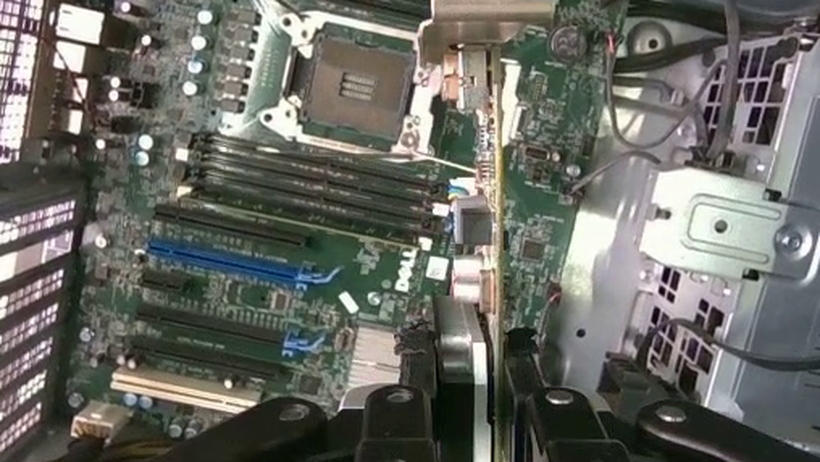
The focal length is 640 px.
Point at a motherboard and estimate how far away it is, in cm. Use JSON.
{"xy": [291, 173], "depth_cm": 37.0}
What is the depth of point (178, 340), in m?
0.38
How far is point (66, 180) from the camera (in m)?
0.35
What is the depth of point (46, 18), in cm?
32.6
